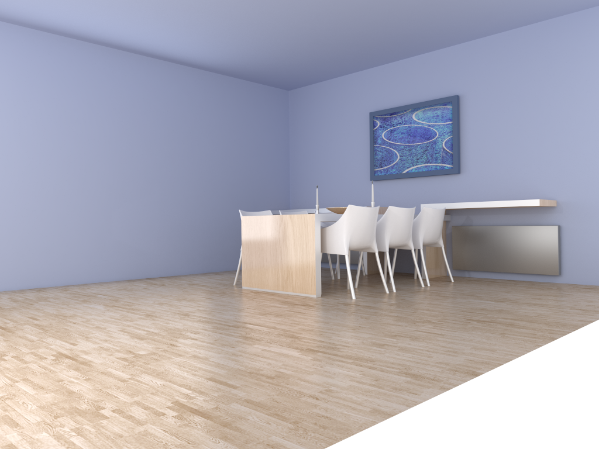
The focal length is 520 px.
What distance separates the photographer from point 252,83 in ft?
24.6

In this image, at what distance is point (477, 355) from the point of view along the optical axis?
2.44 m

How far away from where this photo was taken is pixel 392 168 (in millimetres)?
6599

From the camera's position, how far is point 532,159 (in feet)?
17.8

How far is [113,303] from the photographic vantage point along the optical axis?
14.0ft

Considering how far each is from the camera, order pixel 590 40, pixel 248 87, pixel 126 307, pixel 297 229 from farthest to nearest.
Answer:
1. pixel 248 87
2. pixel 590 40
3. pixel 297 229
4. pixel 126 307

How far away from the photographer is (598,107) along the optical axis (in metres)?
5.00

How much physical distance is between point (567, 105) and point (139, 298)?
14.8ft

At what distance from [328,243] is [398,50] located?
2.95 m

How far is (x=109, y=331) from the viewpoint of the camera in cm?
312

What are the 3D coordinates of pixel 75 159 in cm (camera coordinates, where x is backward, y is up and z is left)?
(-569, 72, 245)

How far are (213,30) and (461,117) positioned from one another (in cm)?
294

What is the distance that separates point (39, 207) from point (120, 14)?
2.14 m

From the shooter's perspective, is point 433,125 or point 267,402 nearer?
point 267,402

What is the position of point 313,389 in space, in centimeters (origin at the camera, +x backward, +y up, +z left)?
(-198, -63, -5)

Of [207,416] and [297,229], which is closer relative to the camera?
[207,416]

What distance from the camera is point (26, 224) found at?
533 centimetres

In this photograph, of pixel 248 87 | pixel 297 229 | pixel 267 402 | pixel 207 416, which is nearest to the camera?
pixel 207 416

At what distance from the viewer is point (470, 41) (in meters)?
5.91

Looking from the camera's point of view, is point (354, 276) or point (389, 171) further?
point (389, 171)

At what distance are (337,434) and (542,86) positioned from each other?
4951 millimetres

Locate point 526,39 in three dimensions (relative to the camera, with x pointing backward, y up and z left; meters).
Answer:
(-5.47, 1.95, -2.40)

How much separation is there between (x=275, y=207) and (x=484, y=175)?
3.16 metres
